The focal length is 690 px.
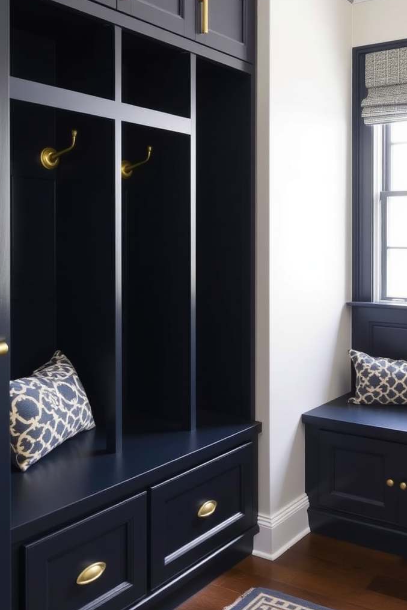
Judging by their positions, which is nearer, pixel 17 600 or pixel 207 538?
pixel 17 600

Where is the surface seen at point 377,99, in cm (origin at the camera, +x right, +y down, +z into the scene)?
(90, -106, 349)

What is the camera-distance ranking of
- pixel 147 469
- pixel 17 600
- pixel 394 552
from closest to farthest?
pixel 17 600 < pixel 147 469 < pixel 394 552

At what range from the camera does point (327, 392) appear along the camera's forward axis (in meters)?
3.44

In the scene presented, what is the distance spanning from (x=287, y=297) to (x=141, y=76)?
44.6 inches

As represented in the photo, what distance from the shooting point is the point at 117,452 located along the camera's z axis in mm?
2444

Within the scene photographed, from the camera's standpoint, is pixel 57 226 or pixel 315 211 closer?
pixel 57 226

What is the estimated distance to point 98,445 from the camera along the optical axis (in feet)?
8.33

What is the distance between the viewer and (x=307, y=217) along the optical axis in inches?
126

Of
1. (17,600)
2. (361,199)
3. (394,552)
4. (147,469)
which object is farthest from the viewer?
(361,199)

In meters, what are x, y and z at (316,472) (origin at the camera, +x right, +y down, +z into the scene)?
(0.53, 0.78, 3.24)

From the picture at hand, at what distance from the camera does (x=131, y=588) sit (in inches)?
91.3

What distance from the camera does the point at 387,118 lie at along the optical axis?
11.4 ft

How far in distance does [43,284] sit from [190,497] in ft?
3.20

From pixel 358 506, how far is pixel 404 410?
51 centimetres

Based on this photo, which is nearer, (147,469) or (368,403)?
(147,469)

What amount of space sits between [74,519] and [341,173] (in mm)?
2224

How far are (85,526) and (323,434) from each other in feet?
4.62

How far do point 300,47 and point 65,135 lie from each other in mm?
1183

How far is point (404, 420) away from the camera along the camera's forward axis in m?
3.11

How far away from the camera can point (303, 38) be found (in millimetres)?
3103

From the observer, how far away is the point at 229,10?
275cm

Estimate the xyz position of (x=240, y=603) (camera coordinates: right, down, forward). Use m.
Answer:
(0.14, 1.11, 2.62)
